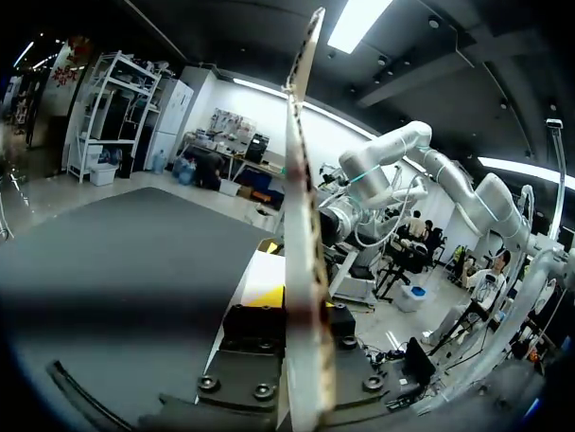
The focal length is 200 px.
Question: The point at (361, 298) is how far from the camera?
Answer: About 70.8 inches

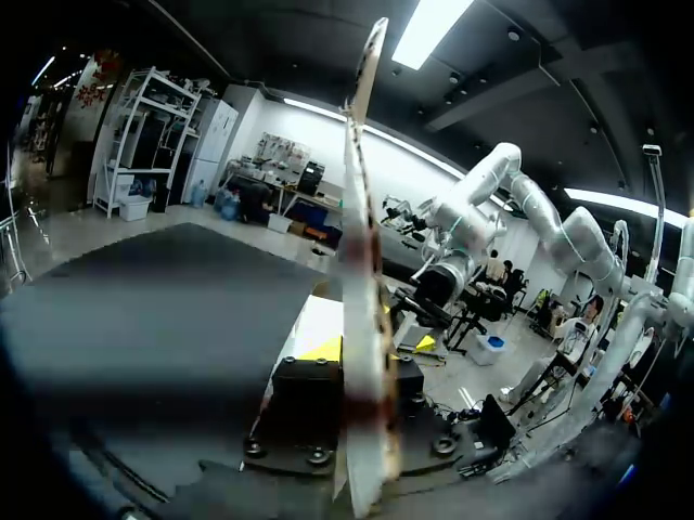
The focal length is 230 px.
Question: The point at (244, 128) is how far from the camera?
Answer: About 152.5 inches

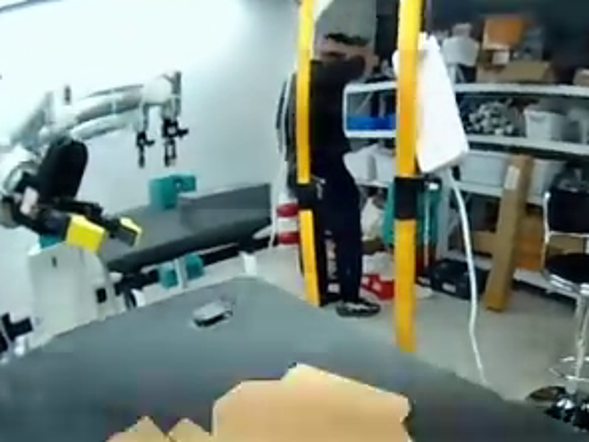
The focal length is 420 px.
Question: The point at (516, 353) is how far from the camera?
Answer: About 70.1 inches

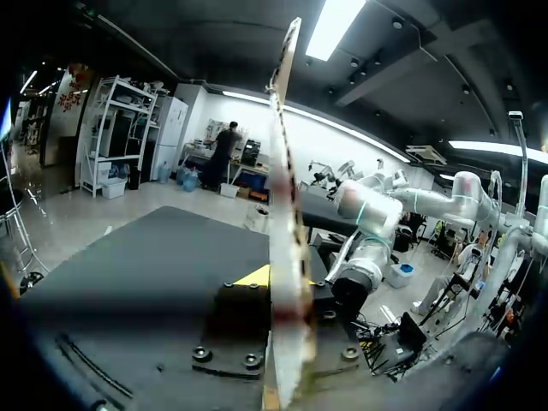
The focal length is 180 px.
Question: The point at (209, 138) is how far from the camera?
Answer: About 181.1 inches

